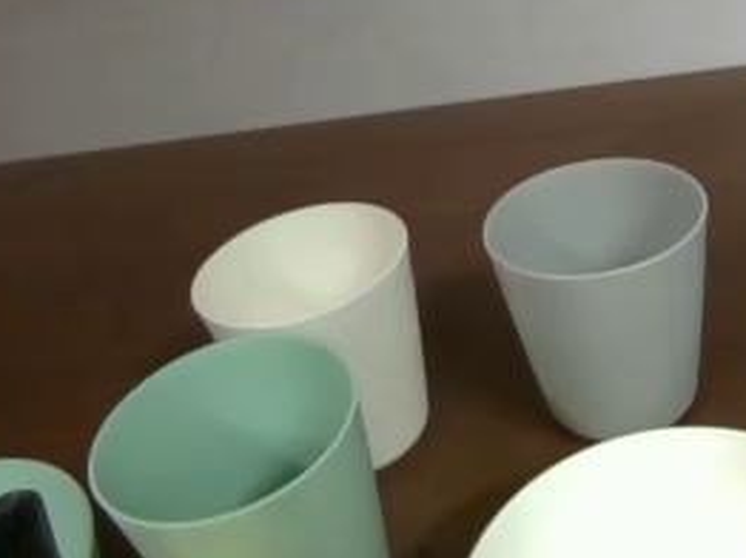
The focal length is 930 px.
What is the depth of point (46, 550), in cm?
9.3
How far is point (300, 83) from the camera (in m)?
0.649
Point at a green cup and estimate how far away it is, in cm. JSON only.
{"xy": [234, 479], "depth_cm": 30.6}
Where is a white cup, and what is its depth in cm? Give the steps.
Location: (311, 277)
Endpoints: (248, 231), (424, 372)
Apparent size = √((424 - 248)² + (372 - 231)²) = 226 px
Real size ≈ 8.6 cm
Distance from the camera = focal length · real size / apparent size = 930 · 8.6 / 226 = 35.4 cm
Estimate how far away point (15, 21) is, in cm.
64.9
